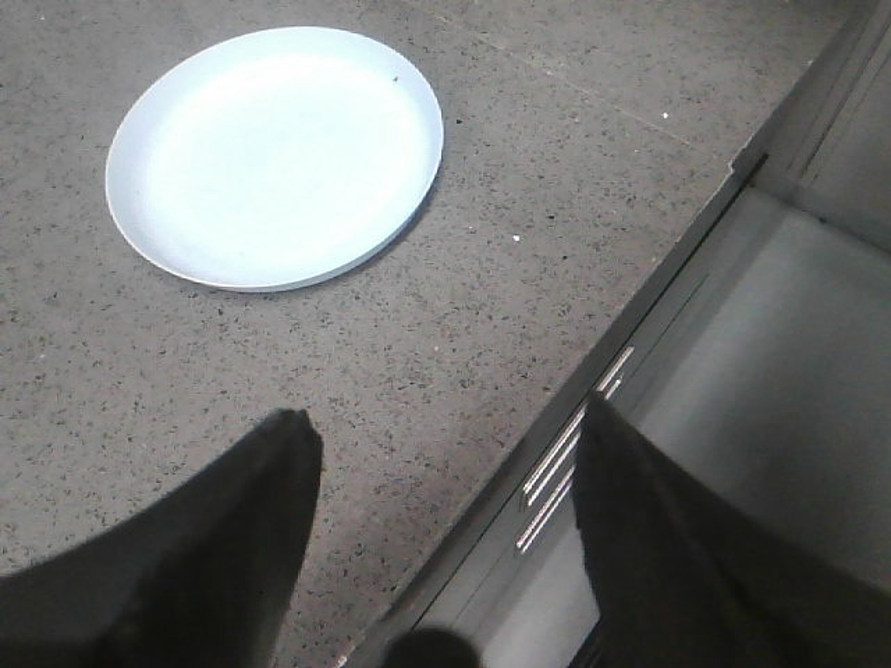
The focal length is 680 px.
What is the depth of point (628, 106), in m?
0.394
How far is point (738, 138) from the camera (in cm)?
37.7
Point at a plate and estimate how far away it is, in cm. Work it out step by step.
Pixel: (276, 159)
Edges: (107, 158), (439, 158)
Apparent span = 439 - 107 = 332 px
Real span: about 18.2 cm
Depth = focal length * real span / apparent span = 680 * 18.2 / 332 = 37.3 cm
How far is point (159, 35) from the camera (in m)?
0.457
